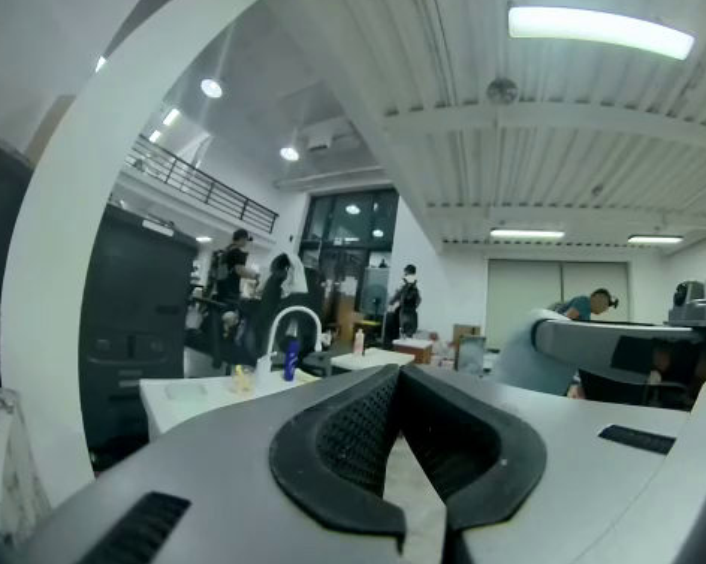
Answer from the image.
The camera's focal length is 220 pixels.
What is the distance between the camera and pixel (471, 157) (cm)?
The camera is 201.0 cm from pixel (471, 157).

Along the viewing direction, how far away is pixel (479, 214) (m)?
2.999 m or so.

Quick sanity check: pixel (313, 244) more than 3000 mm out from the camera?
yes

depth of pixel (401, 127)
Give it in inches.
I'd estimate 67.1 in.

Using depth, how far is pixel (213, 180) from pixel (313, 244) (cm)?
Around 339.3 cm.

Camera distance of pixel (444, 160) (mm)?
2184 mm, roughly.

